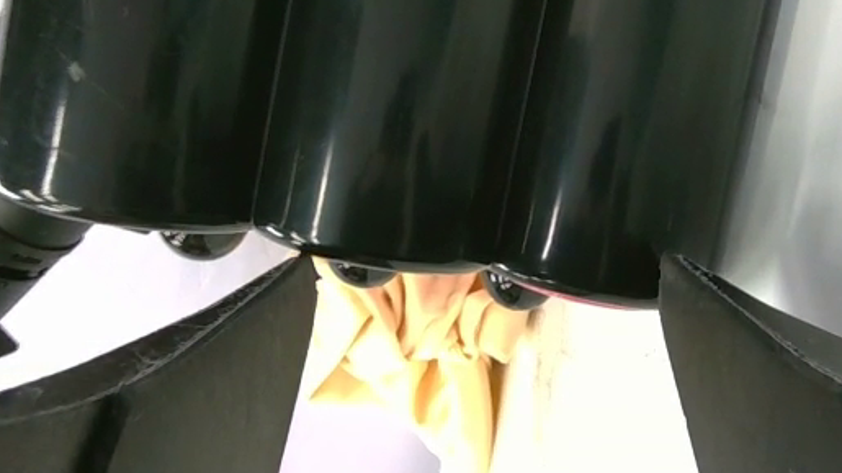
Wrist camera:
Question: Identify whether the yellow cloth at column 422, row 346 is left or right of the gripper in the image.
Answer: left

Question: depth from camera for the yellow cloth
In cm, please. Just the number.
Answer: 33.1

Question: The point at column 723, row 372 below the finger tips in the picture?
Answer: yes

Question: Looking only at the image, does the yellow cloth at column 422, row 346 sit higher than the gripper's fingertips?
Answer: no

